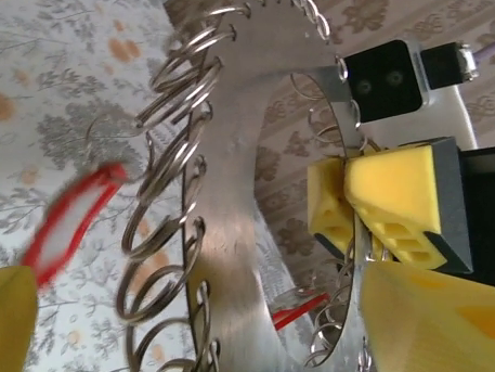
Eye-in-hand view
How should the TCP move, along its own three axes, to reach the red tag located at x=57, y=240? Left: 0.111 meters; down: 0.162 meters; forward: 0.200 meters.
